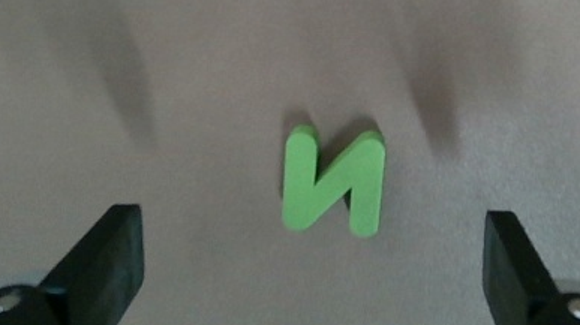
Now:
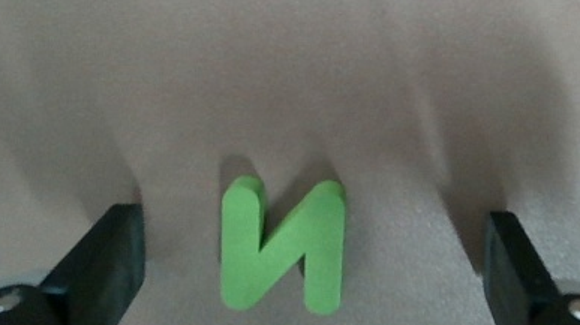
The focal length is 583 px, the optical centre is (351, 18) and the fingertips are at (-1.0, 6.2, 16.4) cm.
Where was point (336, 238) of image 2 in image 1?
[377, 176]
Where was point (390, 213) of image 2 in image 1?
[420, 159]
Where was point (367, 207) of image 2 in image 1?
[402, 153]
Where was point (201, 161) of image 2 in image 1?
[267, 111]
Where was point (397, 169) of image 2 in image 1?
[426, 126]
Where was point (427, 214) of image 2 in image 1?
[450, 161]
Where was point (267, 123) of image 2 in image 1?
[319, 83]
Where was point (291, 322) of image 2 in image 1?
[337, 243]
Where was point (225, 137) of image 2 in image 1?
[287, 92]
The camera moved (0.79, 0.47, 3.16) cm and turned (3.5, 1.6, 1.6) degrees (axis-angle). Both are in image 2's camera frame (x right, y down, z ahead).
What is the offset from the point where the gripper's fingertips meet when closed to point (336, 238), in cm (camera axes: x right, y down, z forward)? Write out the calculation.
In image 1: (377, 176)
Lens distortion: small
With the camera's turn undone = (377, 176) rotated by (-3.5, -1.6, -1.6) degrees = (366, 214)
Disparity in x = 366 − 336 = 30 px
Pixels from centre = 366 − 351 = 15 px
Depth = (focal length × move right − pixels from centre × move ahead) / disparity = (583 × 0.79 − 15 × 3.16) / 30 = (460.57 − 47.4) / 30 = 413.17 / 30 = 13.8 cm
Right of the camera = (x − centre x) × depth / focal length = (336 − 351) × 13.8 / 583 = -0.4 cm
Down from the camera = (y − centre y) × depth / focal length = (238 − 18) × 13.8 / 583 = 5.2 cm
From the fingertips = (right, down, depth) − fingertips = (-0.4, 5.2, 13.8) − (-1.0, 6.2, 16.4) = (0.6, -1.0, -2.6) cm
Is that point where the fingertips would close? maybe
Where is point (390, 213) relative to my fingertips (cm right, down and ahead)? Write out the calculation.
In image 1: (420, 159)
Lens distortion: small
With the camera's turn undone = (420, 159) rotated by (-3.5, -1.6, -1.6) degrees = (409, 195)
Disparity in x = 409 − 390 = 19 px
Pixels from centre = 409 − 351 = 58 px
Depth = (focal length × move right − pixels from centre × move ahead) / disparity = (583 × 0.79 − 58 × 3.16) / 19 = (460.57 − 183.28) / 19 = 277.29 / 19 = 14.6 cm
Right of the camera = (x − centre x) × depth / focal length = (390 − 351) × 14.6 / 583 = 1.0 cm
Down from the camera = (y − centre y) × depth / focal length = (213 − 18) × 14.6 / 583 = 4.9 cm
From the fingertips = (right, down, depth) − fingertips = (1.0, 4.9, 14.6) − (-1.0, 6.2, 16.4) = (2.0, -1.3, -1.8) cm
Is that point where the fingertips would close? maybe
